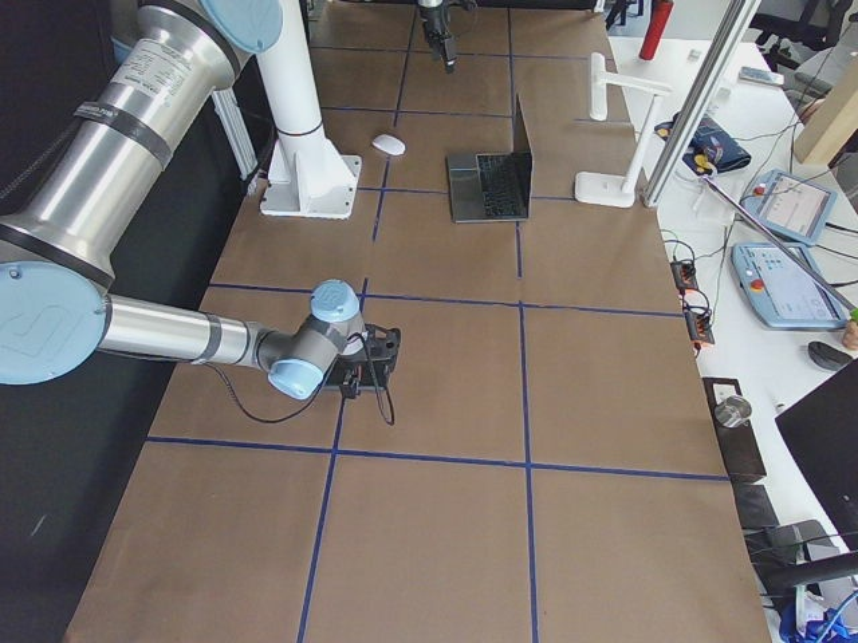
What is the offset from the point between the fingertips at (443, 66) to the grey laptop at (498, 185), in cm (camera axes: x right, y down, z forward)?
16.9, 30.9, 10.2
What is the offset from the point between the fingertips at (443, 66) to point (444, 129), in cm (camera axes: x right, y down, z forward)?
1.2, 7.9, 26.2
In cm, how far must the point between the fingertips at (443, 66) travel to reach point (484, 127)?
31.6
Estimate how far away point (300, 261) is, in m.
1.322
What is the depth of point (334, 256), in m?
1.337
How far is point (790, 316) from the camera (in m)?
1.315
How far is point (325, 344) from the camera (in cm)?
79.4
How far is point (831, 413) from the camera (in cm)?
87.3
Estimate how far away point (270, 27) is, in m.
0.589
